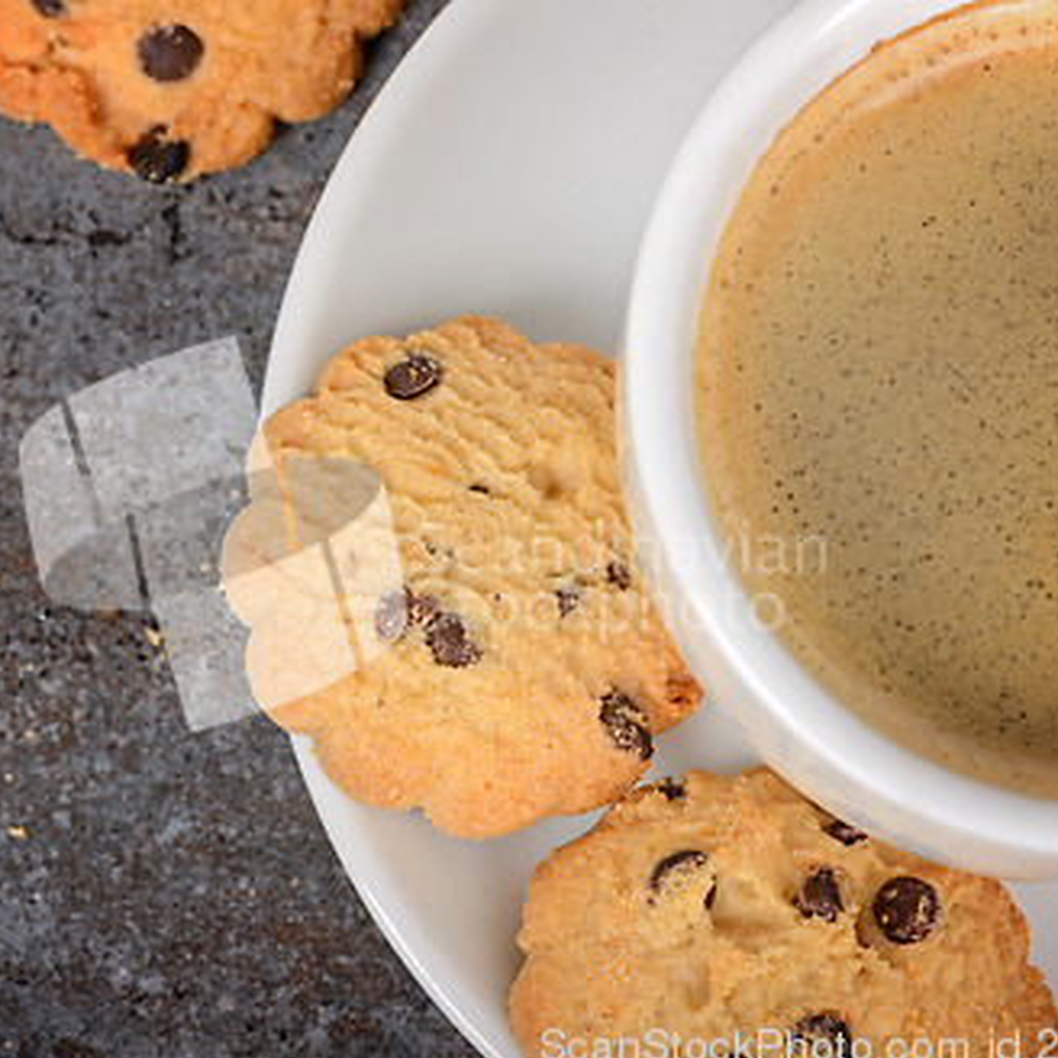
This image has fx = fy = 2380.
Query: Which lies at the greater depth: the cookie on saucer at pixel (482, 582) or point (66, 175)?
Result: My answer is point (66, 175).
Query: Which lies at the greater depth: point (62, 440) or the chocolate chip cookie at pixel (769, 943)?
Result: My answer is point (62, 440).
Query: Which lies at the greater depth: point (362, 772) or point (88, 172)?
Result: My answer is point (88, 172).
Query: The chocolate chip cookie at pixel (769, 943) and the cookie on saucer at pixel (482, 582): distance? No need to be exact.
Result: Best guess: 48 millimetres.
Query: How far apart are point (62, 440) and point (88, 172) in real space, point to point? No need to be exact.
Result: It's about 35 millimetres.
